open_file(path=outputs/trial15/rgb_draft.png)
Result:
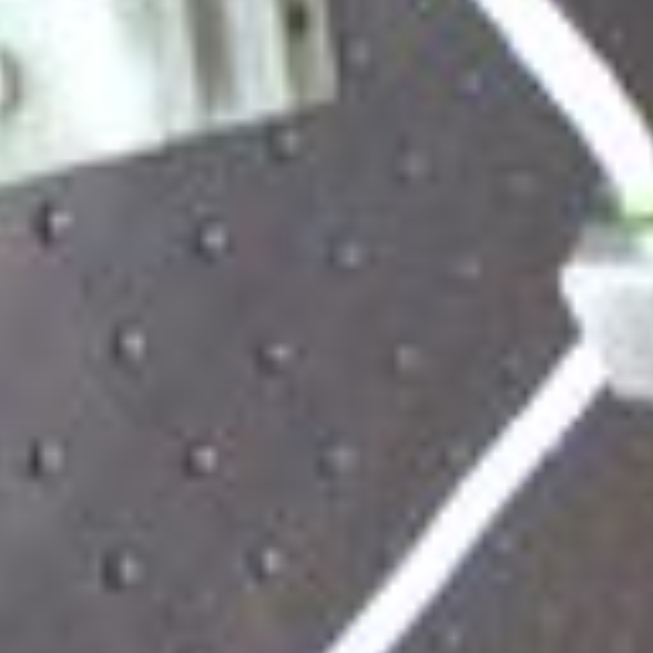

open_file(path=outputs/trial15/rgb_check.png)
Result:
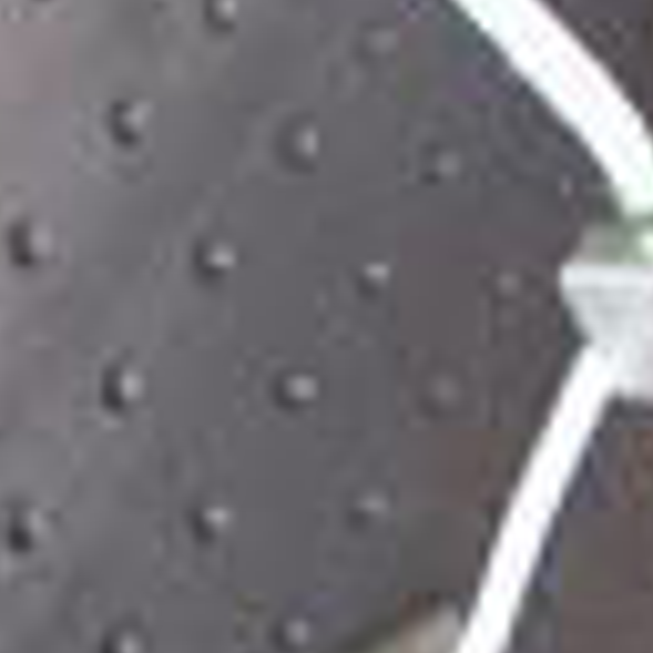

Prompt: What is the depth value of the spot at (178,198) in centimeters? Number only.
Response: 18.4

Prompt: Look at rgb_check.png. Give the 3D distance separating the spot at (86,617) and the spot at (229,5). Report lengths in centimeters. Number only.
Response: 8.6

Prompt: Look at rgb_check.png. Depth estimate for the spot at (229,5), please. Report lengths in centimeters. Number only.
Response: 19.2

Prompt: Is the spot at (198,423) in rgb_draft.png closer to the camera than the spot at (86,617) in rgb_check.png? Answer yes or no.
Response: no

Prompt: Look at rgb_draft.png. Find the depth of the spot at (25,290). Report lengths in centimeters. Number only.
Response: 20.4

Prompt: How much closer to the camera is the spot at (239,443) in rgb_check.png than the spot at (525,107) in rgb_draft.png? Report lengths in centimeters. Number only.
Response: 8.3

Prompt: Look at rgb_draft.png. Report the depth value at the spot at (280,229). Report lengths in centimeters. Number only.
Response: 23.5

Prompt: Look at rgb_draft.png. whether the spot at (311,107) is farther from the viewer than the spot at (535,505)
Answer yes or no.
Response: no

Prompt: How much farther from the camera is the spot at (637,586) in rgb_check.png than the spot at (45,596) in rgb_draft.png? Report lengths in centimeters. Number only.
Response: 4.4

